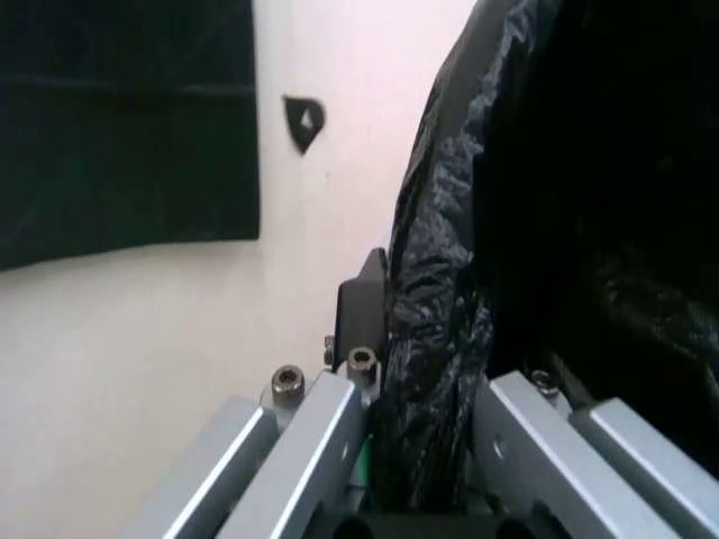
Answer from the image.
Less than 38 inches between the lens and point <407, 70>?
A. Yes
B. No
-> A
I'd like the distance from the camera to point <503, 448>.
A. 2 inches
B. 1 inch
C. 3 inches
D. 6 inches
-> C
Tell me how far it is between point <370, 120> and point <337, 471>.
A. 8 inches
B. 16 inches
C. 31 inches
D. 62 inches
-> B
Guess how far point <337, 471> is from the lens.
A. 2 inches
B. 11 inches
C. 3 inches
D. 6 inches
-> C
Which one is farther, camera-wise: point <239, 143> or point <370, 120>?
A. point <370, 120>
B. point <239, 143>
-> A
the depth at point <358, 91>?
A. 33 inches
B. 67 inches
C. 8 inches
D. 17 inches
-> D
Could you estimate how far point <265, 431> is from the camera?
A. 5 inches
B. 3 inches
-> B
